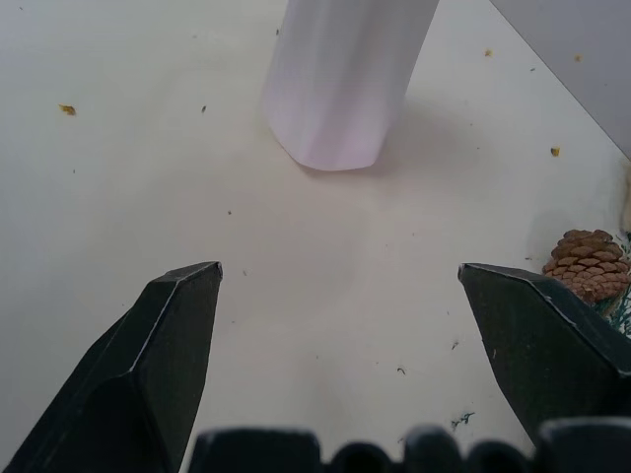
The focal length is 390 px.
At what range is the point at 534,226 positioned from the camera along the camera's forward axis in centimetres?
25.4

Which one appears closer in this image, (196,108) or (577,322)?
(577,322)

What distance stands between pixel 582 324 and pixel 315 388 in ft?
0.459

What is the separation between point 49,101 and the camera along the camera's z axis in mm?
213

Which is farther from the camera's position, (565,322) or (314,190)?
(314,190)

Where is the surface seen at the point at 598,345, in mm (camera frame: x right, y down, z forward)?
(45, 17, 61)

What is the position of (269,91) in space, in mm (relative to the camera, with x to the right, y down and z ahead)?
(-22, -77, 208)

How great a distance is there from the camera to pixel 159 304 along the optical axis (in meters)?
0.070

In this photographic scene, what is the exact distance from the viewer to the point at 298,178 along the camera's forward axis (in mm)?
227

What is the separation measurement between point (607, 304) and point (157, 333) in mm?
247

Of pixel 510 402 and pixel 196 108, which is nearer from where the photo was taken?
pixel 510 402

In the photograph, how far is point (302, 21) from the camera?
6.44 inches

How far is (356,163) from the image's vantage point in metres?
0.216

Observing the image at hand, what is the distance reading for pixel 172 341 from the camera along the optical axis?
0.069 meters

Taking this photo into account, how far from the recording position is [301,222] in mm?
218

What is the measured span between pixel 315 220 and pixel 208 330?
13.4 cm

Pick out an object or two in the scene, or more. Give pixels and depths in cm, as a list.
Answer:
- brown pinecone (588, 265): 21.3 cm

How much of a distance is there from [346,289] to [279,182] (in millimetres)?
71
